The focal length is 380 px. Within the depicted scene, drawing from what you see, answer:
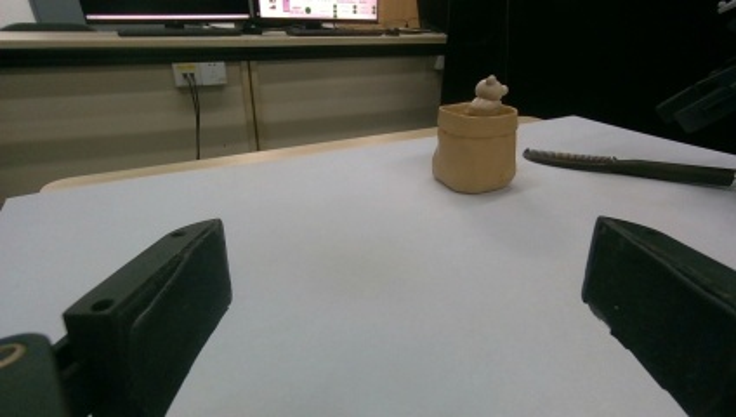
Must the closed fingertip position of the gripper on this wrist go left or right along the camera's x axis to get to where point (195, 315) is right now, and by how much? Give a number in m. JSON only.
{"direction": "left", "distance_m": 0.044}

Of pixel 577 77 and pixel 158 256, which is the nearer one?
pixel 158 256

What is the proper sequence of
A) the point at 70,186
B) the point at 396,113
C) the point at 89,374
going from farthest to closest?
the point at 396,113
the point at 70,186
the point at 89,374

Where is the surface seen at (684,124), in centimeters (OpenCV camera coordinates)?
(32.5, -8.7, 38.4)

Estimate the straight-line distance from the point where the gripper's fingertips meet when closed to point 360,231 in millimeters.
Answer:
194

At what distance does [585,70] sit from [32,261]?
47.10 inches

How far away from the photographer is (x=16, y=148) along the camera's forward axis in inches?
45.91

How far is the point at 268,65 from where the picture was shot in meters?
1.41

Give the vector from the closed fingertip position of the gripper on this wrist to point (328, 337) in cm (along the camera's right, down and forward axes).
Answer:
(-3.1, 6.3, 9.4)

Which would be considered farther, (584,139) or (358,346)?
(584,139)

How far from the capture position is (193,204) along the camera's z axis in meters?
0.34

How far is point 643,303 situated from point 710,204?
40.9cm

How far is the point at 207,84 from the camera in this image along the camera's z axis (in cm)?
132.3

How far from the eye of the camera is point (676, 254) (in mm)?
68

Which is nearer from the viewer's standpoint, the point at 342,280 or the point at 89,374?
the point at 89,374

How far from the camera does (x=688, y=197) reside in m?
0.38

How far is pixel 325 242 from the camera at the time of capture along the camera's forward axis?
0.29 metres

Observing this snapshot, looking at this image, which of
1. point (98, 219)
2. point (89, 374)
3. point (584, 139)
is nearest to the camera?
point (89, 374)

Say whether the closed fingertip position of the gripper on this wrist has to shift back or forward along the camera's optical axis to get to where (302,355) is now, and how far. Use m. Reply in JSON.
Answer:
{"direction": "forward", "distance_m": 0.083}

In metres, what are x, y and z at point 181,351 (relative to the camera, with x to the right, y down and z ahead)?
(-0.035, 0.026, 0.069)

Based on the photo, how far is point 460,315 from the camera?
22.5 cm

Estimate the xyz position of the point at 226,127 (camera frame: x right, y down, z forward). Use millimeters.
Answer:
(-544, -312, 1440)

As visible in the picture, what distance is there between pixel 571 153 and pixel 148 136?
4.413ft

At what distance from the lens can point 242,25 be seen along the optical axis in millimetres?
1629

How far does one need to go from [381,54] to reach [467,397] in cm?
147.7

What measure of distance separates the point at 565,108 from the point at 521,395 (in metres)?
1.11

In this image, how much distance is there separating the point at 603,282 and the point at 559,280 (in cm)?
19.3
